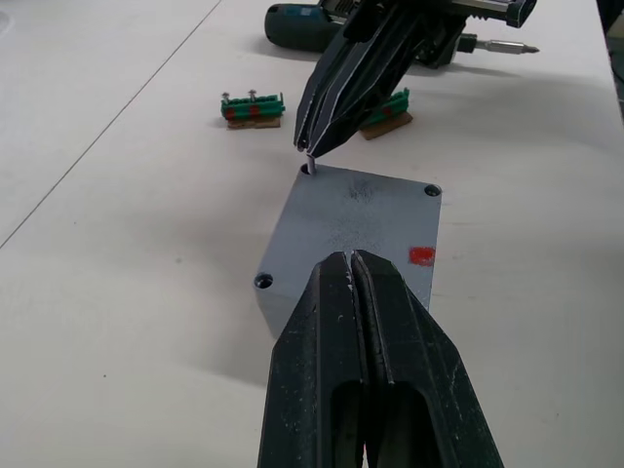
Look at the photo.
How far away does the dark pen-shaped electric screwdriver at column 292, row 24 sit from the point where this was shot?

0.339 meters

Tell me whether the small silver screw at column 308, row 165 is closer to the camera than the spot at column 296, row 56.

Yes

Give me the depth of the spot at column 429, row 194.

0.188 meters

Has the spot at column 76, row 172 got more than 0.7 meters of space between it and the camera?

No

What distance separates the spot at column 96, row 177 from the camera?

0.277 meters

